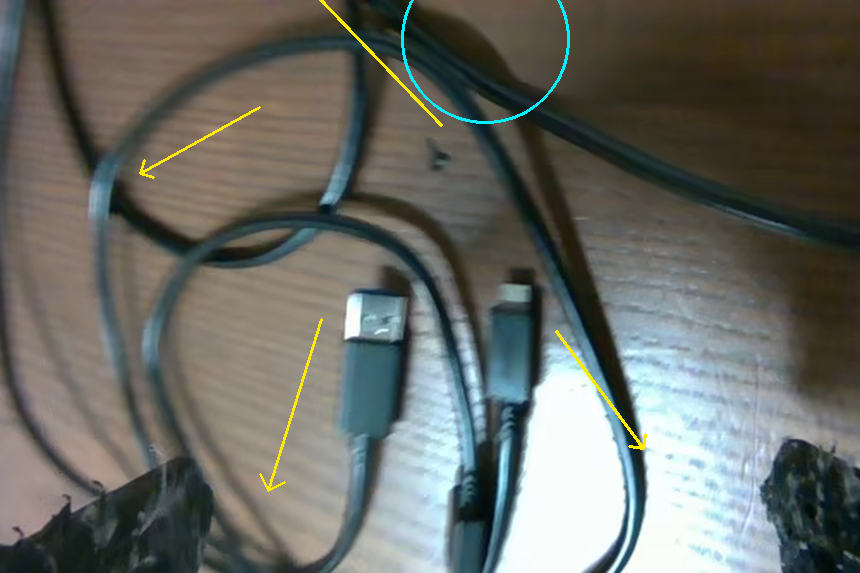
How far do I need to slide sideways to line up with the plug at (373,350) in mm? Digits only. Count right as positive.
-26

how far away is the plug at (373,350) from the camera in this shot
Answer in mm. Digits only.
142

